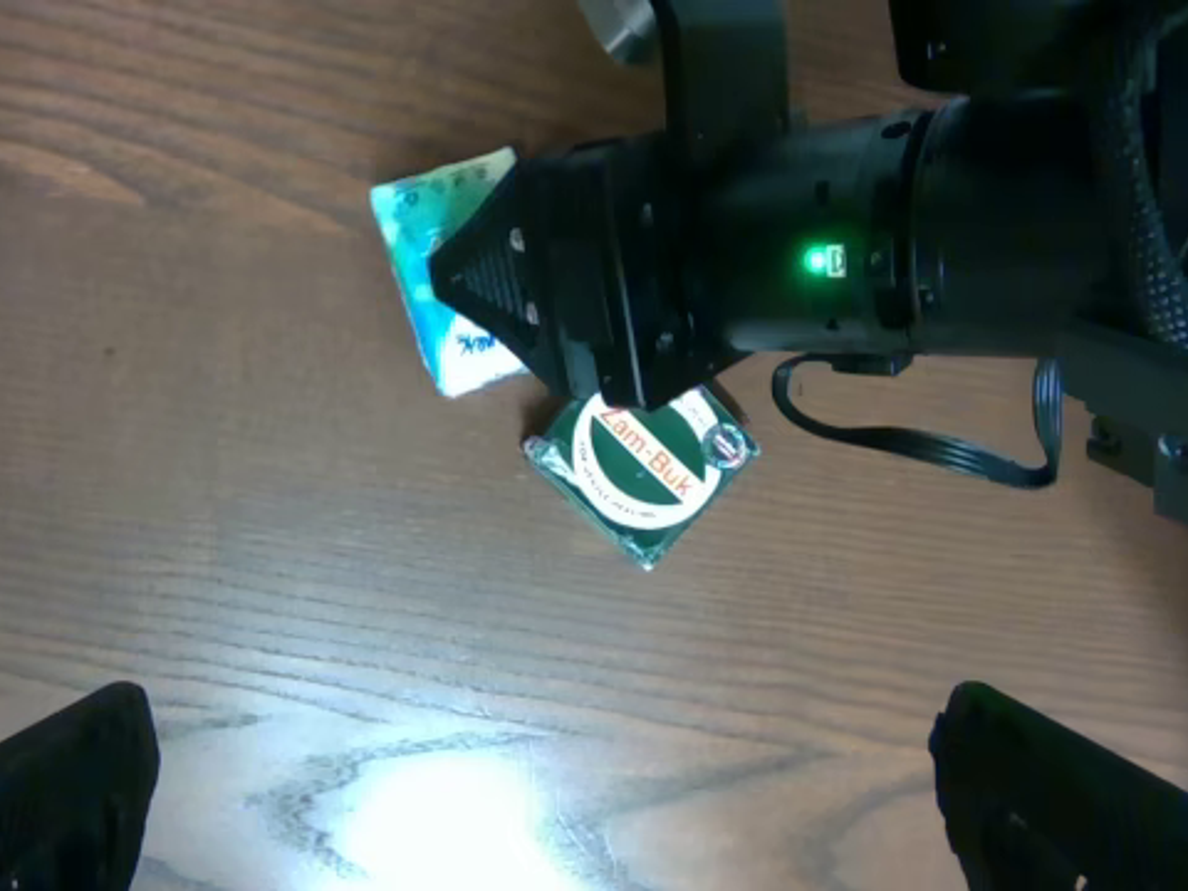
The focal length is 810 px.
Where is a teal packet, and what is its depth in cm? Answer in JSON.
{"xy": [642, 466], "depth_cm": 29.0}
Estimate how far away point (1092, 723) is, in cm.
34.0
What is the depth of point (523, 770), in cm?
31.0
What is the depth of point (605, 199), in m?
0.19
